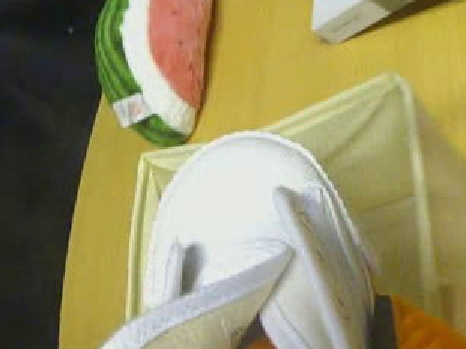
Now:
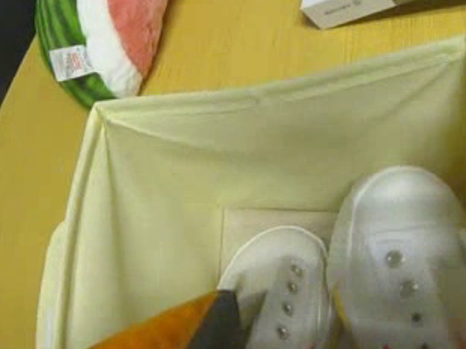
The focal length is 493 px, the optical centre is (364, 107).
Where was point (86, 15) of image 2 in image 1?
[136, 68]
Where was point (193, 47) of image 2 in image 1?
[233, 77]
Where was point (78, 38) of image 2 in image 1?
[134, 88]
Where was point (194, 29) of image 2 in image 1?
[234, 58]
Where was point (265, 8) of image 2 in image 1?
[286, 32]
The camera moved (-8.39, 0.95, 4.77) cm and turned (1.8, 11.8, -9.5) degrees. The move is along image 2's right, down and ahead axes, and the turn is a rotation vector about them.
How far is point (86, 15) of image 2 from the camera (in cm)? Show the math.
Same point in image 1: (136, 68)
Lens distortion: too large to triangulate
Estimated depth ≈ 39.9 cm
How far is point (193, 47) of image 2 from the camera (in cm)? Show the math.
Same point in image 1: (233, 77)
Lens distortion: too large to triangulate
Estimated depth ≈ 48.6 cm
